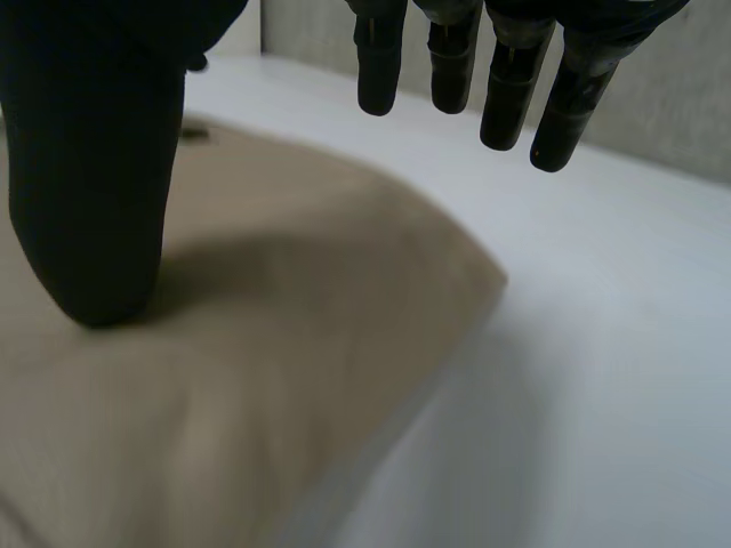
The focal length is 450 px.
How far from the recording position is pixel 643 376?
21.5cm

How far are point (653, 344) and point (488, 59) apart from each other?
1.614 ft

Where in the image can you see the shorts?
(287, 344)

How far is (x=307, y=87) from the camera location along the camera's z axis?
0.645m

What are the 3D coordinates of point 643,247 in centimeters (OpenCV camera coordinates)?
(20.9, -1.7, 33.1)

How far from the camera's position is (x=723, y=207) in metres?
0.422

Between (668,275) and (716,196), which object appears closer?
(668,275)

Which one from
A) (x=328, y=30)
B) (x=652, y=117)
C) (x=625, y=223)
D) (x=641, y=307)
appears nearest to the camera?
(x=641, y=307)

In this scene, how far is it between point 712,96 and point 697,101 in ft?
0.041

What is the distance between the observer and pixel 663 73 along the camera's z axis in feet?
1.610

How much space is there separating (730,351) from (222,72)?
2.241 feet

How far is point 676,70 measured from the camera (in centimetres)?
48.2

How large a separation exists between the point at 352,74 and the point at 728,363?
0.682 meters

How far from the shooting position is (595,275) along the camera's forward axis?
28.9 cm

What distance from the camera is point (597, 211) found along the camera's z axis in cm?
37.7

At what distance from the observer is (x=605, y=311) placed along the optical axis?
25.9 centimetres

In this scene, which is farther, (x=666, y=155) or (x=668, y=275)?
(x=666, y=155)

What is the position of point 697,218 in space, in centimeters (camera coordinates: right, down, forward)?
(29.5, -4.5, 39.2)
